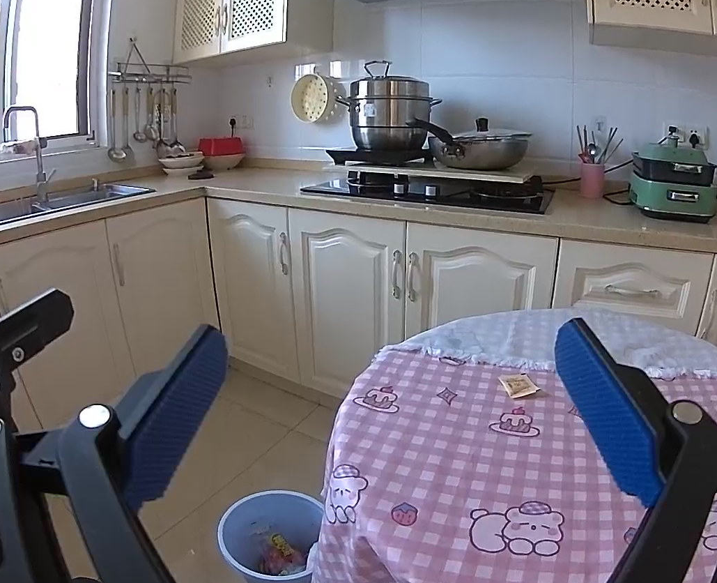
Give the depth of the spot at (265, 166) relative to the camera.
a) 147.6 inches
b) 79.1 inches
b)
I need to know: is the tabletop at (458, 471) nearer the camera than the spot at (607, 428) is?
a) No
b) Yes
a)
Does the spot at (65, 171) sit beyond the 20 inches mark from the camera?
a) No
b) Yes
b)
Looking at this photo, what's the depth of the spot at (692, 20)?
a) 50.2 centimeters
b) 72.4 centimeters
b)
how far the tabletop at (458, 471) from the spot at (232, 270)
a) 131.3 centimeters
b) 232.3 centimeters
a)
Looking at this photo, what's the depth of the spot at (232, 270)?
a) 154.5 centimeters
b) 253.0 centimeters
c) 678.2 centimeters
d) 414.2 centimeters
a)
